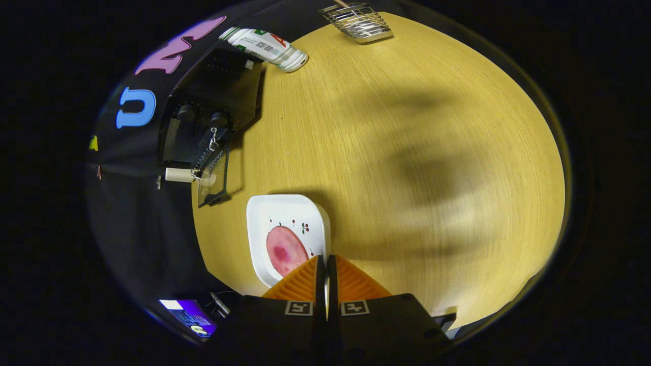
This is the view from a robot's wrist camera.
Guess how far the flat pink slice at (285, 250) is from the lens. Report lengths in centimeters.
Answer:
About 20cm
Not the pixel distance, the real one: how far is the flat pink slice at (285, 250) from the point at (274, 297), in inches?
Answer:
About 5in
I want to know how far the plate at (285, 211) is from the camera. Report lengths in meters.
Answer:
About 0.20m
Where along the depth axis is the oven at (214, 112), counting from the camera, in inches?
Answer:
About 8in
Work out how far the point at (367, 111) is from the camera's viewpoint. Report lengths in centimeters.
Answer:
About 17cm
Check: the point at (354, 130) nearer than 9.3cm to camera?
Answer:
No
